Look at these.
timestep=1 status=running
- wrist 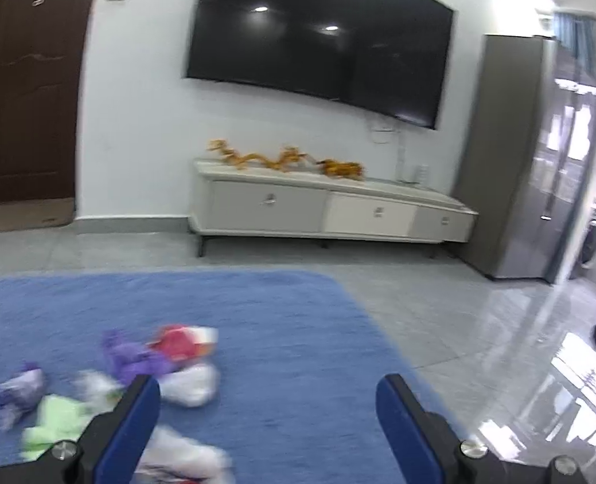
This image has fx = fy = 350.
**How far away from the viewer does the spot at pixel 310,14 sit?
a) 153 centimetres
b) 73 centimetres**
a

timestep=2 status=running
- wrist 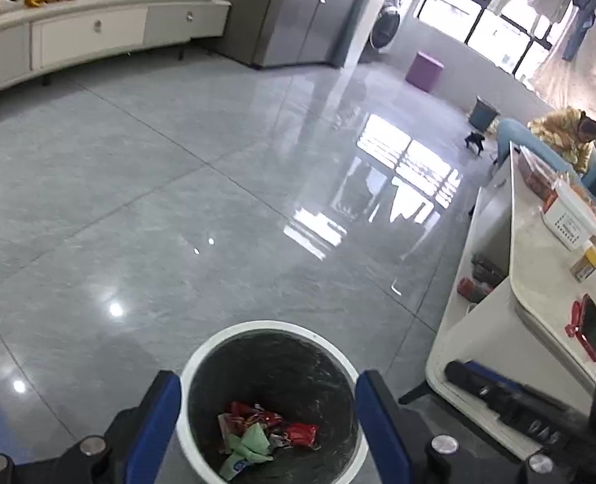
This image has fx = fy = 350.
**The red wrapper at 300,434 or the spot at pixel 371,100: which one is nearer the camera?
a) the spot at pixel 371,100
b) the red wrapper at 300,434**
b

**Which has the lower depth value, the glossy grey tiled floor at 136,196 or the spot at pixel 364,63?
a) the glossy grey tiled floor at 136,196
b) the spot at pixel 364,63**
a

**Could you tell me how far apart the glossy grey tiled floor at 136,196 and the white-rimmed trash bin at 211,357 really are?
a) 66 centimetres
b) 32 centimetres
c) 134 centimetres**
a

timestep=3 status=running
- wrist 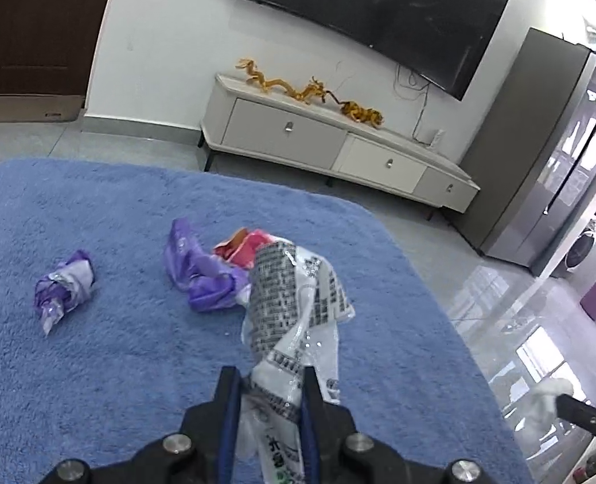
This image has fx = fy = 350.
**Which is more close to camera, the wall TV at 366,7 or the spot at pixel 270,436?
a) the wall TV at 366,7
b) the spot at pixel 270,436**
b

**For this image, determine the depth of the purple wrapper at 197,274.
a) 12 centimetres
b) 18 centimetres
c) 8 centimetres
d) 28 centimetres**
d

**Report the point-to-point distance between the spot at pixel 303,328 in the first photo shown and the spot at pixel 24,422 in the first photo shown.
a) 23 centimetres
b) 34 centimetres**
b

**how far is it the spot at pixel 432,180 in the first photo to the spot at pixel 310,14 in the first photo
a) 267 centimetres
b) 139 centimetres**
b

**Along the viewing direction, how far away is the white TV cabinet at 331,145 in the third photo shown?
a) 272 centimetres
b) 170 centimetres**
b

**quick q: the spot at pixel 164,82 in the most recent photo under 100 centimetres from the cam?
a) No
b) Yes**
a

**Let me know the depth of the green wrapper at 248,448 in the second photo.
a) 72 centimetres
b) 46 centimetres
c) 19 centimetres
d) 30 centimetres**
b

